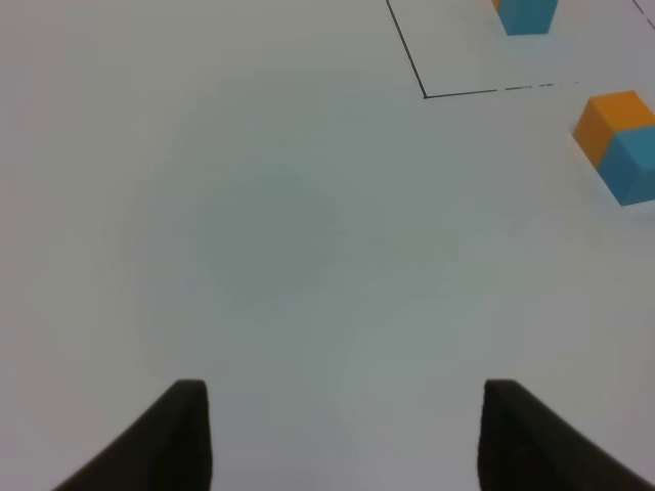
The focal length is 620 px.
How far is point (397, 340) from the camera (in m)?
0.309
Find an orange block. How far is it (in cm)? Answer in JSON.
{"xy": [612, 113], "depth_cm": 38.2}
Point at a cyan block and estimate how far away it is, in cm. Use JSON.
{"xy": [626, 169], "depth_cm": 36.3}
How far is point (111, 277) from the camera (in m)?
0.334
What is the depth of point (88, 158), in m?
0.395
